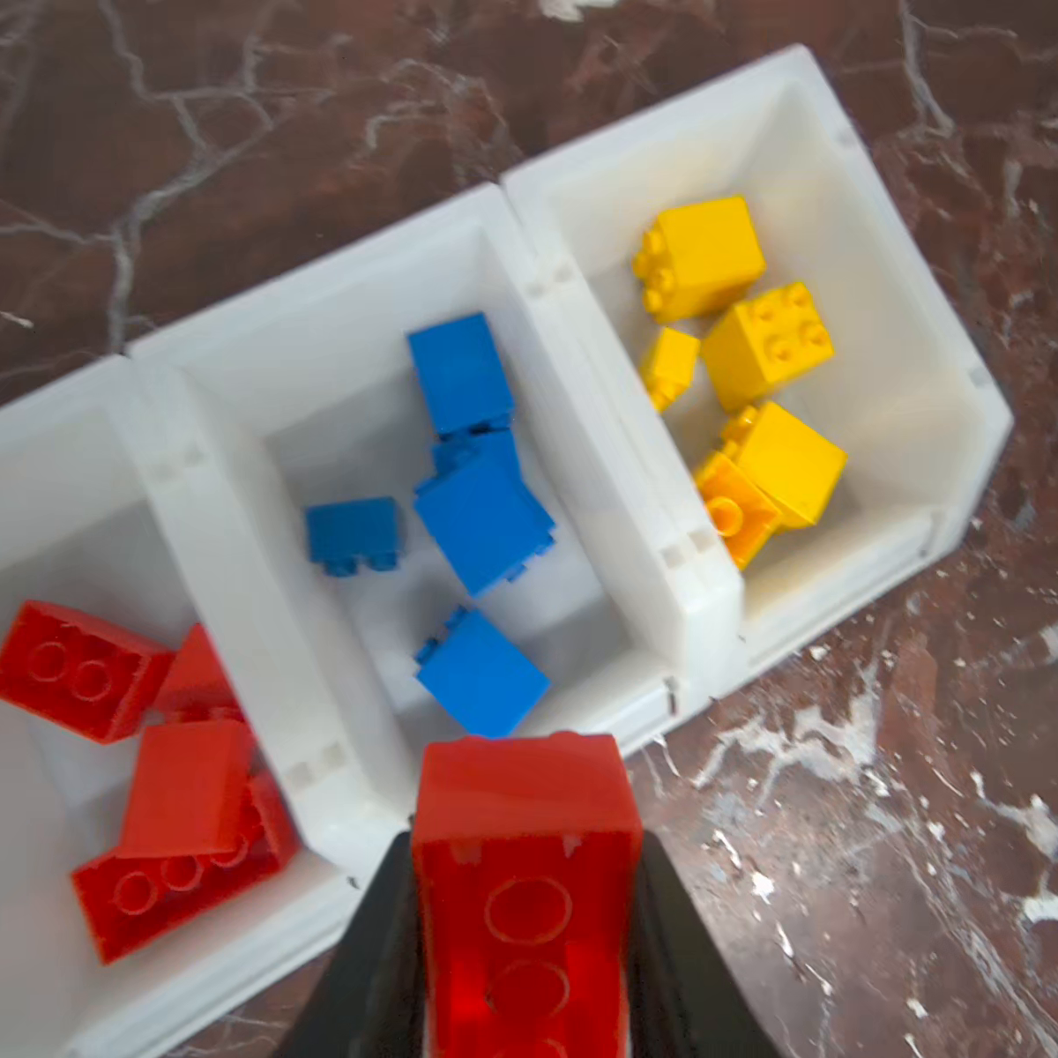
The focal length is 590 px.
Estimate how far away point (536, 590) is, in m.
0.250
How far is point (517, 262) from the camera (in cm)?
18.5
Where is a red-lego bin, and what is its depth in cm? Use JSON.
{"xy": [137, 897], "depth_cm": 20.3}
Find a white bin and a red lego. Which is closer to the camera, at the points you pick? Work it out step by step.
White bin: pixel (760, 137), depth: about 22.7 cm
Red lego: pixel (525, 835), depth: about 7.4 cm
Comparison: 7.4 < 22.7
Closer to the camera: red lego
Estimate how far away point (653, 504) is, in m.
0.181
